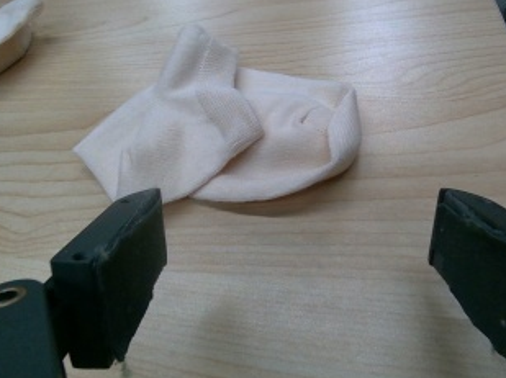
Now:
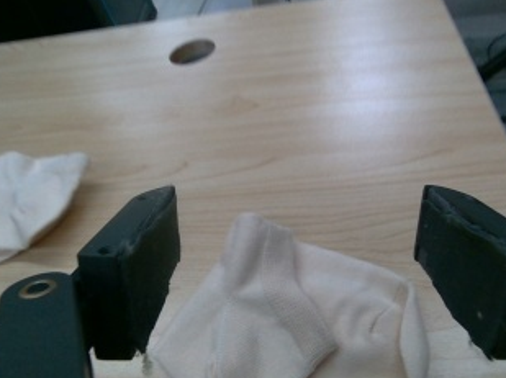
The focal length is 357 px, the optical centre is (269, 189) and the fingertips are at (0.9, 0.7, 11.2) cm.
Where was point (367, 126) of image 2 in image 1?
out of view
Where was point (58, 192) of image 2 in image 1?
[4, 25]
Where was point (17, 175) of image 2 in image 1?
out of view
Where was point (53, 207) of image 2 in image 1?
out of view
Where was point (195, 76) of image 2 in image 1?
out of view
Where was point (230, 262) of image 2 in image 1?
[165, 66]
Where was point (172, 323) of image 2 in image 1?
[99, 125]
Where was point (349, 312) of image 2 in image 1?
[282, 108]
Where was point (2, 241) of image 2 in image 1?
out of view
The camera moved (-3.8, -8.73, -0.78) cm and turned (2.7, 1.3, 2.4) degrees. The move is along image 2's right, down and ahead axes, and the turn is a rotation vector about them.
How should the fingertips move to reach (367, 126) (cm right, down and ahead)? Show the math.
Same point in image 1: out of view, so can't triangulate
Estimated depth: about 25.2 cm
Right of the camera = (x - centre x) * depth / focal length = (367 - 269) * 25.2 / 357 = 6.9 cm
Down from the camera = (y - centre y) * depth / focal length = (126 - 189) * 25.2 / 357 = -4.4 cm
Offset = (right, down, depth) - fingertips = (6.9, -4.4, 25.2) - (0.9, 0.7, 11.2) = (6.0, -5.1, 14.0) cm
Between the fingers? no
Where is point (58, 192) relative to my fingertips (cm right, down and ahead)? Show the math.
Same point in image 1: (4, 25)
Lens distortion: small
With the camera's turn undone = (4, 25) rotated by (-2.7, -1.3, -2.4) degrees = (-10, 54)
Parallax in y = 54 - 192 = -138 px
Pixels from centre = 54 - 189 = -135 px
Depth = (focal length * move down - pixels from centre * move ahead) / parallax = (357 * (-8.73) - (-135) * (-0.78)) / (-138) = (-3116.61 - 105.3) / (-138) = -3221.91 / (-138) = 23.3 cm
Right of the camera = (x - centre x) * depth / focal length = (58 - 269) * 23.3 / 357 = -13.8 cm
Down from the camera = (y - centre y) * depth / focal length = (192 - 189) * 23.3 / 357 = 0.2 cm
Offset = (right, down, depth) - fingertips = (-13.8, 0.2, 23.3) - (0.9, 0.7, 11.2) = (-14.7, -0.5, 12.1) cm
Between the fingers? no
